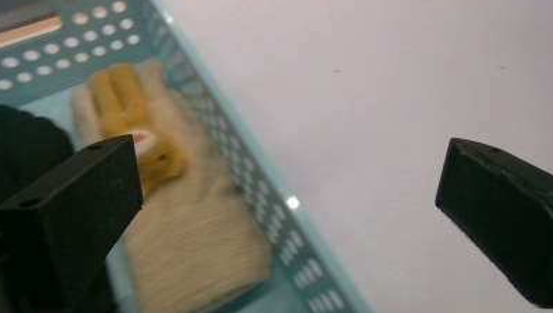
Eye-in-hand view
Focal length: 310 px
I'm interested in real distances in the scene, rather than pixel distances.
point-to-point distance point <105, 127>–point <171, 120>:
4 cm
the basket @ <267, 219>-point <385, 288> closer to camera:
the basket @ <267, 219>
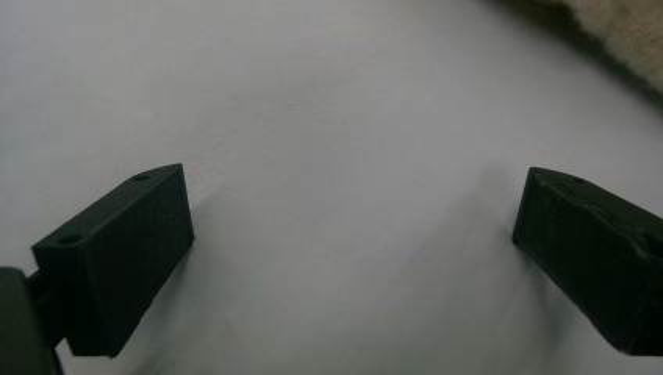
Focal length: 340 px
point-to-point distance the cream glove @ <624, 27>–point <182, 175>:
15 cm
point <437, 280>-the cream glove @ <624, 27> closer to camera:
point <437, 280>
